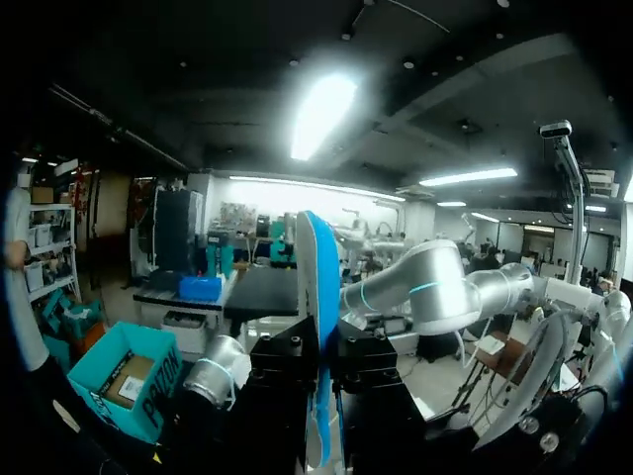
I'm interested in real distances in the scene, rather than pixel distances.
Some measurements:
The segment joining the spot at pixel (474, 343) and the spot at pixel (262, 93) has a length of three hundred fifty-six centimetres.
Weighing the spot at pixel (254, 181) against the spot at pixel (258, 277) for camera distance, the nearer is the spot at pixel (258, 277).
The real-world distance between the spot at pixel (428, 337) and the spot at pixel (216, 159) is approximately five hundred ninety-three centimetres.
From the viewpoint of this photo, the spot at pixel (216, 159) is four hundred seventy-two centimetres away.
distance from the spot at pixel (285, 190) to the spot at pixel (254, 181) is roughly ninety-one centimetres
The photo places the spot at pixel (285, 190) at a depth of five hundred forty-nine centimetres.
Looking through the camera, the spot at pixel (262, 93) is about two hundred thirty centimetres away.
